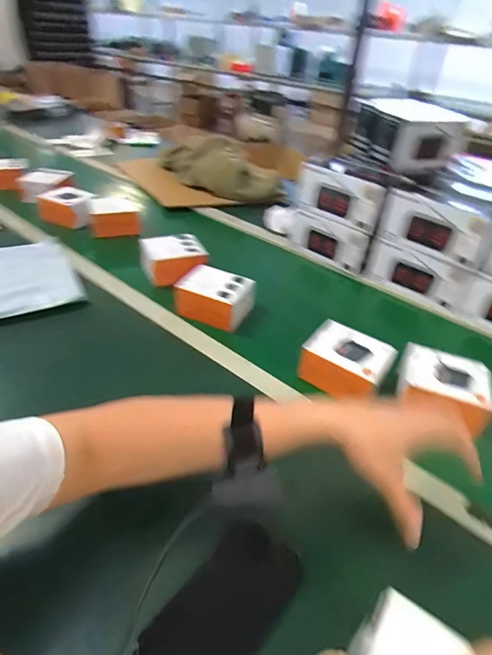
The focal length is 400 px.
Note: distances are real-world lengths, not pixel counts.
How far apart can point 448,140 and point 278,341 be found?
612 mm

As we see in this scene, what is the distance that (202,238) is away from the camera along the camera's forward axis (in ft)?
3.51

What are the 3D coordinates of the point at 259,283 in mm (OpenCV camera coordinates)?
(35, -117, 1069)

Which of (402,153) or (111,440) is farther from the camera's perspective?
(402,153)

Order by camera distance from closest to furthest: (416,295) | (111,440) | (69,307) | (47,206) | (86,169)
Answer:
(111,440) → (69,307) → (416,295) → (47,206) → (86,169)

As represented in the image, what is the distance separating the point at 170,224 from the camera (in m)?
1.07

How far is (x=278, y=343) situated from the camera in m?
1.09

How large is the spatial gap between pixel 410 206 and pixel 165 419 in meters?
0.64

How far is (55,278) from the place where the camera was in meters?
0.75

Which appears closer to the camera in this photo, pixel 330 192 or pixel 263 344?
pixel 330 192

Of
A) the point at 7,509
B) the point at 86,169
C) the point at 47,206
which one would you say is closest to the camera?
the point at 7,509

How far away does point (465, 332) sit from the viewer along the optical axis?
84.7 cm

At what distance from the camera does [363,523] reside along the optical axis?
0.42 metres

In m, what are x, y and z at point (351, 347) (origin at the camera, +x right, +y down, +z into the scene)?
(0.166, 0.032, 0.630)

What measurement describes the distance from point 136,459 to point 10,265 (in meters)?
0.57

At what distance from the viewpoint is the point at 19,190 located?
1078 mm

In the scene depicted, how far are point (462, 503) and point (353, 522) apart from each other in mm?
158

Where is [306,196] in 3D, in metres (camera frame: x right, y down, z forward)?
(0.134, -0.290, 0.891)

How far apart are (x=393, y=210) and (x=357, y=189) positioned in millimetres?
89

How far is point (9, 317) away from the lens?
668 mm

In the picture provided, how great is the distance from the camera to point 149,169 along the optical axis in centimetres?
136.3

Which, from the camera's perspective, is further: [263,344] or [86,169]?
[86,169]

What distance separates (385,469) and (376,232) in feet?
1.90
